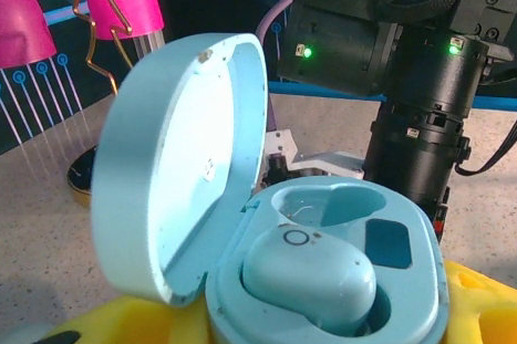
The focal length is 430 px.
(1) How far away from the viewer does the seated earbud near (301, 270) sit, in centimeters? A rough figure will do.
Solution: Maybe 7 centimeters.
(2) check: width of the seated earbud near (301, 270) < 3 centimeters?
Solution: Yes.
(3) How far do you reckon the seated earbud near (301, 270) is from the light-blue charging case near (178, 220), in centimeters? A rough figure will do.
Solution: approx 3 centimeters
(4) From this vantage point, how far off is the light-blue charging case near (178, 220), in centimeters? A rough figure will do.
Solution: About 8 centimeters from the camera.
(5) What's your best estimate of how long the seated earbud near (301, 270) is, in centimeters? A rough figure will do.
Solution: 2 centimeters or so.
